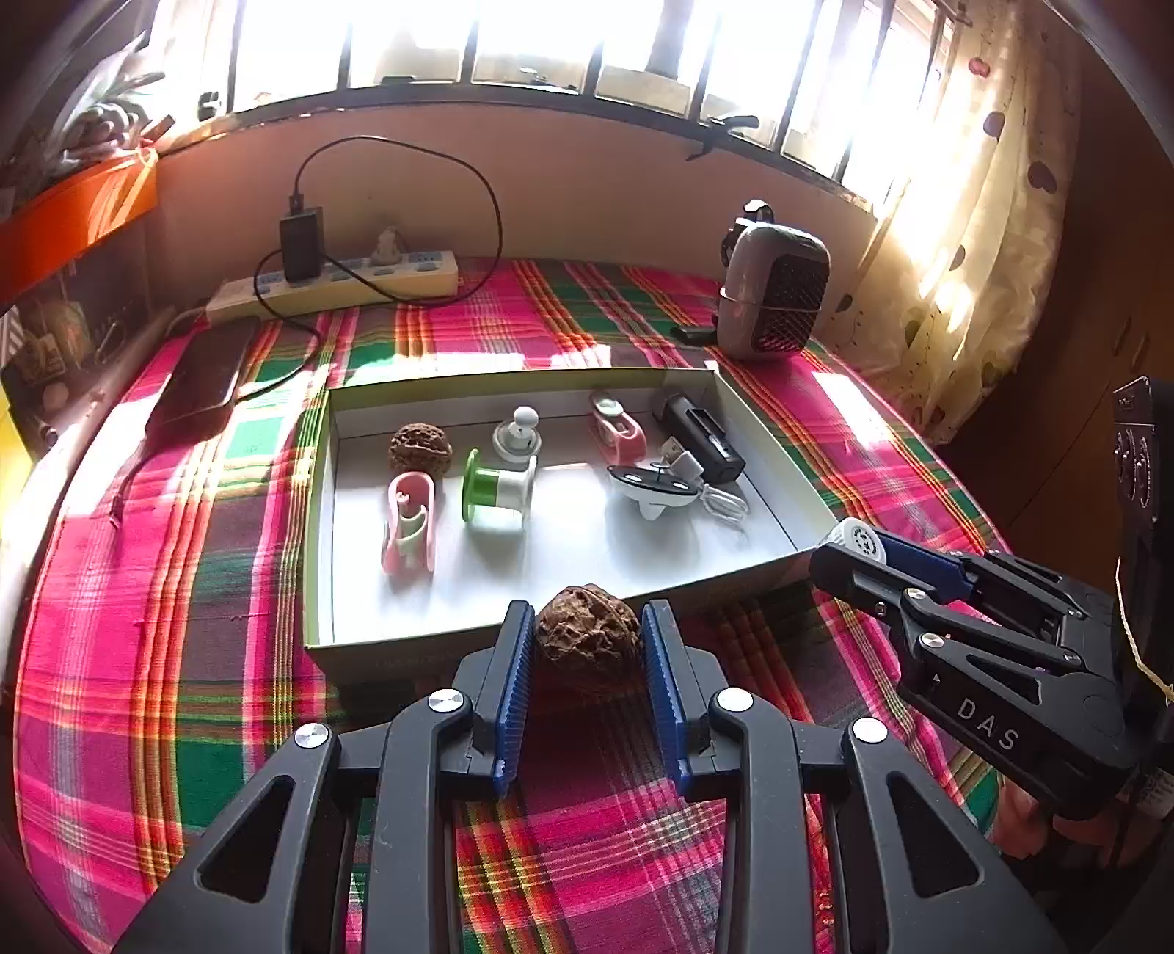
**Question:** The wrinkled brown walnut near (588, 630) width? In cm, please. Number only.
**Answer:** 2.8

**Question:** So how far away from us is the wrinkled brown walnut near (588, 630) in this picture? In cm, please. Number only.
**Answer:** 10.8

**Question:** At what distance from the camera does the box near (470, 591) appear? In cm, please. Number only.
**Answer:** 18.6

